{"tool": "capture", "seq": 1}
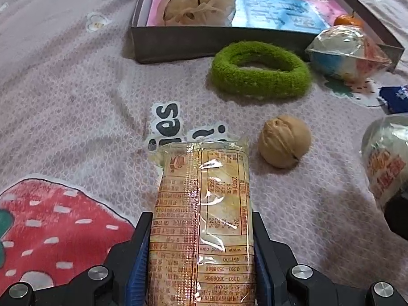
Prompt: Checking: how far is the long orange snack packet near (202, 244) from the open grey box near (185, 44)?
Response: about 18.9 cm

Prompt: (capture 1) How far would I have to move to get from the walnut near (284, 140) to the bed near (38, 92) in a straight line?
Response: about 19.3 cm

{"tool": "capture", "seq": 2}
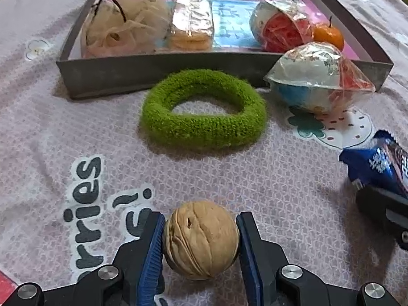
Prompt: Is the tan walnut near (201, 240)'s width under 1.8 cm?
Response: no

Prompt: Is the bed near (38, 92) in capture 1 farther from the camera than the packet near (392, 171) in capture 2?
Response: yes

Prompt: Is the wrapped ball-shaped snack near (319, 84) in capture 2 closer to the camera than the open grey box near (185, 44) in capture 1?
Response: yes

